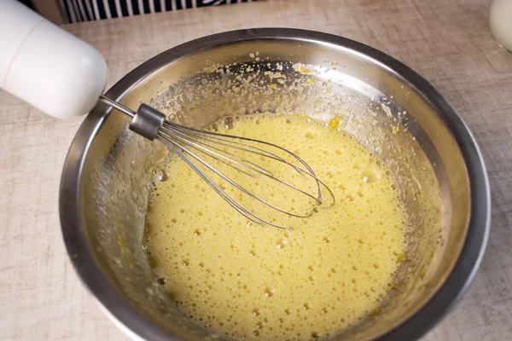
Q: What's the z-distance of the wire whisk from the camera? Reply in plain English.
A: From where the picture was taken, the wire whisk is about 15.0 inches away.
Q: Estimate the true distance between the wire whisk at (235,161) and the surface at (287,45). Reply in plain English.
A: A string stretched from the wire whisk at (235,161) to the surface at (287,45) would measure 2.9 inches.
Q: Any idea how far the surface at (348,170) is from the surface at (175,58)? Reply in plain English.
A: A string stretched from the surface at (348,170) to the surface at (175,58) would measure 4.6 inches.
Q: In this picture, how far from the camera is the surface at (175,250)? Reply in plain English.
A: The surface at (175,250) is at a depth of 15.1 inches.
